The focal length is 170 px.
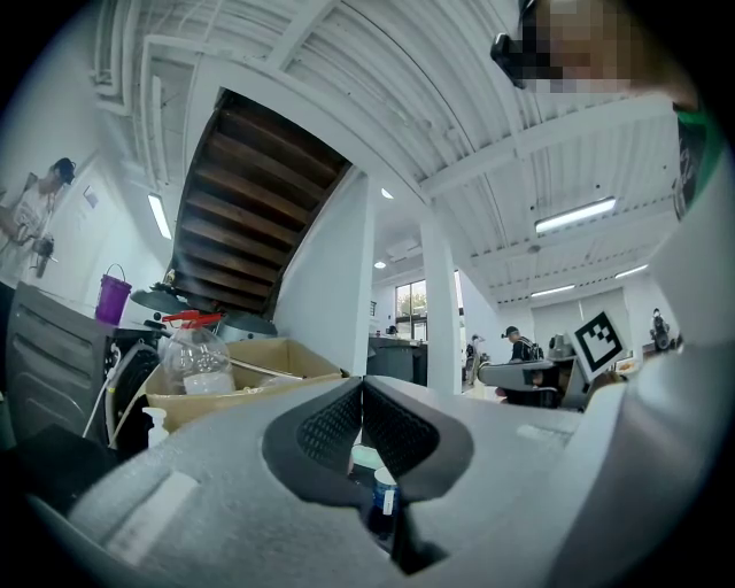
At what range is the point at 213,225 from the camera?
136.8cm

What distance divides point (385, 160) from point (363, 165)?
192mm

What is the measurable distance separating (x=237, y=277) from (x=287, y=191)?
1.218 m

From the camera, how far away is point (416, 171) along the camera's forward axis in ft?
5.125

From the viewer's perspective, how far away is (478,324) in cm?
543.5

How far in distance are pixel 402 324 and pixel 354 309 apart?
18.628 feet

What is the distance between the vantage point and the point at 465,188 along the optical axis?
163.6 cm

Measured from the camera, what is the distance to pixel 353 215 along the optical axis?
1.360 m

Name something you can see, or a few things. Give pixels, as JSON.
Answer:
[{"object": "cup", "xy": [383, 497]}]

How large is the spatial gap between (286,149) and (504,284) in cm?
528.8

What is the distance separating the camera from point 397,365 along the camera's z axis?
1204 mm

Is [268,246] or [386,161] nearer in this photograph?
[386,161]

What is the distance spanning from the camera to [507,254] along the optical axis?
97.20 inches

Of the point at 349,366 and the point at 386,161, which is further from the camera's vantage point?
the point at 386,161

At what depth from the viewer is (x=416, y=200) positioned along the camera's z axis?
160.5 centimetres

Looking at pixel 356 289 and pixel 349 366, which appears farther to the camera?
pixel 356 289

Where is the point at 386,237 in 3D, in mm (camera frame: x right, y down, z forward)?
(696, -1714, 5296)

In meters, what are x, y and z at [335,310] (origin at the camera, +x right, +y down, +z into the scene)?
(-0.189, 0.128, 1.143)
